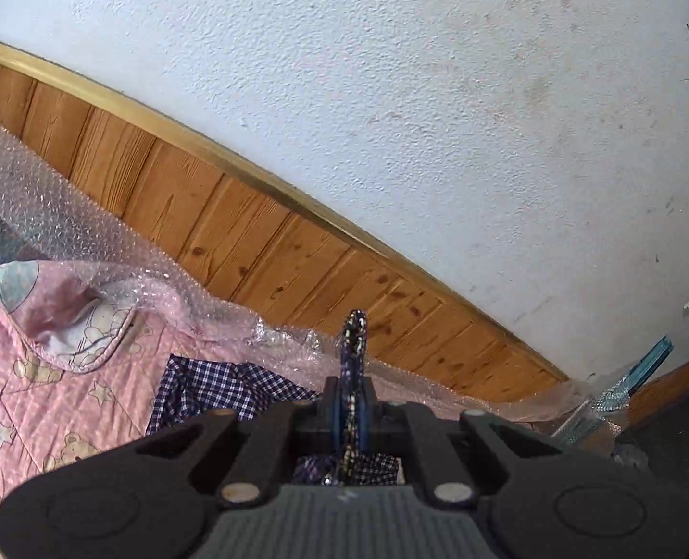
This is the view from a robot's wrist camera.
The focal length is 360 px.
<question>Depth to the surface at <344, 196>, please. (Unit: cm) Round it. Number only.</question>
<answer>44</answer>
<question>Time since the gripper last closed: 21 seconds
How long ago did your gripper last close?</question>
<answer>It last closed 21 seconds ago.</answer>
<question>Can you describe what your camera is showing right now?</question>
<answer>A dark gripper is in front of a checked cloth and a pink quilted fabric with teddy bears and stars, with bubble wrap, wooden panelling and a textured white wall behind them.</answer>
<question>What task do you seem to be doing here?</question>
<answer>You seem to be handling or picking up a piece of checked cloth lying on a pink quilted fabric.</answer>
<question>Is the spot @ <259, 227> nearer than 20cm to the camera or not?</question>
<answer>No</answer>
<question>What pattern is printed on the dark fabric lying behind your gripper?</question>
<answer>It has a checked pattern in dark navy or purple and white.</answer>
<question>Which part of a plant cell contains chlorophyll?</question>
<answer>The chloroplasts</answer>
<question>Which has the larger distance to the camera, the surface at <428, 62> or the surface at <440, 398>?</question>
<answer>surface at <440, 398></answer>
